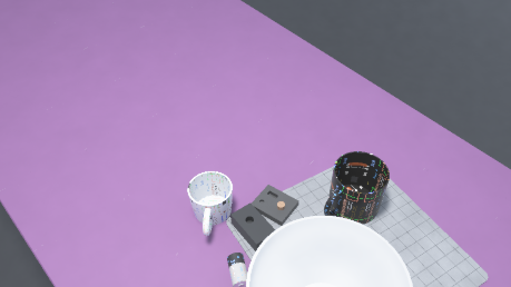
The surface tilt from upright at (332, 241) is 30°.
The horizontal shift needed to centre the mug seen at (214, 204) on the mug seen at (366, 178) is 0.248 metres.
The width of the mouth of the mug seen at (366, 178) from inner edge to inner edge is 0.088 metres.
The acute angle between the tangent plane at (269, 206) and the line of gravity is 89°.
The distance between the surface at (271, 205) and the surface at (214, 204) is 0.109 metres.
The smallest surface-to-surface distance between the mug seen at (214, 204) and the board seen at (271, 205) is 0.032 metres.
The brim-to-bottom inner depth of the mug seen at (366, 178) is 0.086 metres.
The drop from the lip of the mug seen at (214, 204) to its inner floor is 0.058 metres.
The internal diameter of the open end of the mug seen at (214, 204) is 0.068 metres.
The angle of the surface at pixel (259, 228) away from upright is 90°.
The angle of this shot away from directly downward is 44°.
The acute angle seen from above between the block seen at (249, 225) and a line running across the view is 54°.
